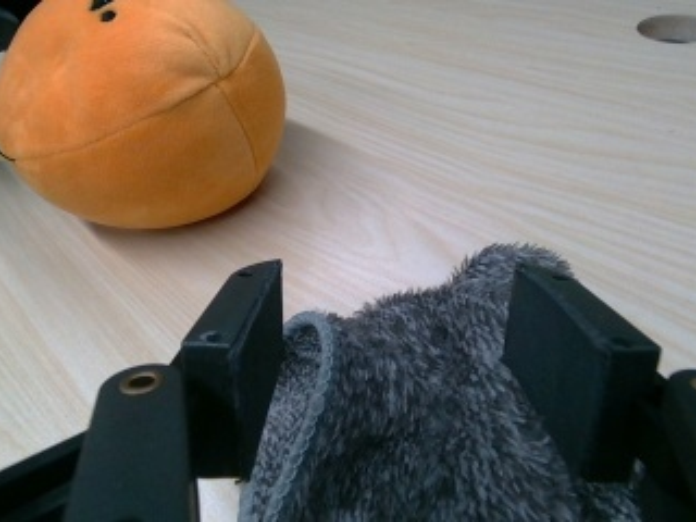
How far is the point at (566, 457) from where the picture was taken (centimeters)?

around 7.7 centimeters

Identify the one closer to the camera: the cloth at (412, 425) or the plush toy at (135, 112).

the cloth

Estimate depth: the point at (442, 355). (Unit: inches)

around 4.7 inches

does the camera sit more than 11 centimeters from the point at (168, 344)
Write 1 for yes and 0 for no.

1

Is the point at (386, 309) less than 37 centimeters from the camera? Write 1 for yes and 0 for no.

1

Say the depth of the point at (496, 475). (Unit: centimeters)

around 8.8 centimeters

